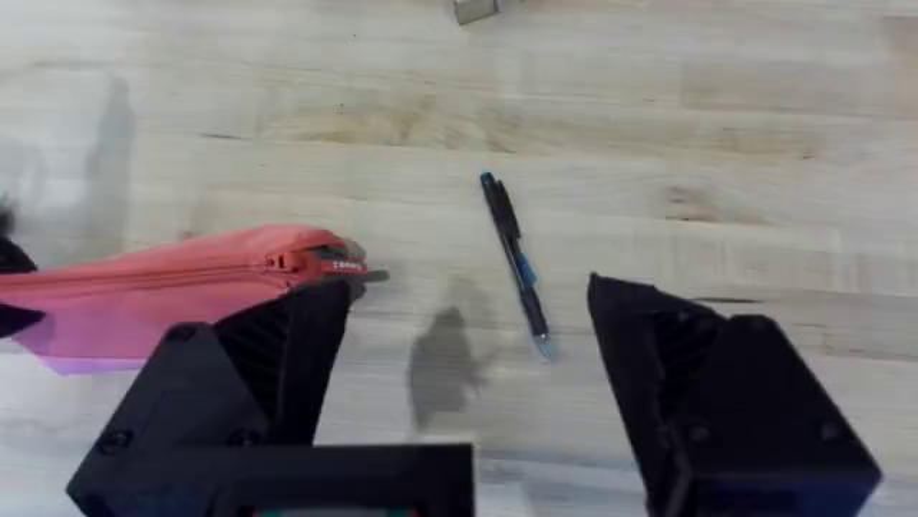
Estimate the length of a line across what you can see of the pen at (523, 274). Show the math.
Real size ≈ 14.3 cm
Edge pixels: (488, 172), (551, 356)
Size in pixels = √((551 − 488)² + (356 − 172)²) = 194 px
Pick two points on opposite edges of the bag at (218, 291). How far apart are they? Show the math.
Real size ≈ 21.4 cm
Edge pixels: (25, 329), (364, 264)
Size in pixels = √((364 − 25)² + (329 − 264)²) = 345 px
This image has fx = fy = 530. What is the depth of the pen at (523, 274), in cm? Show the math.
Depth = focal length × real size ÷ size in pixels = 530 × 14.3 ÷ 194 = 39.1 cm
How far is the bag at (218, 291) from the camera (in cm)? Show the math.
Depth = focal length × real size ÷ size in pixels = 530 × 21.4 ÷ 345 = 32.9 cm
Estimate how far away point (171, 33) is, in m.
0.446
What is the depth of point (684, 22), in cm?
42.6
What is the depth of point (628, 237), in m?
0.391
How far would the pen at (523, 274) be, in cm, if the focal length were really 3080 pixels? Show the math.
Depth = focal length × real size ÷ size in pixels = 3080 × 14.3 ÷ 194 = 227.0 cm
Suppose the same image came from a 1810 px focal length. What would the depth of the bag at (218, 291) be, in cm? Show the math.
Depth = focal length × real size ÷ size in pixels = 1810 × 21.4 ÷ 345 = 112.3 cm
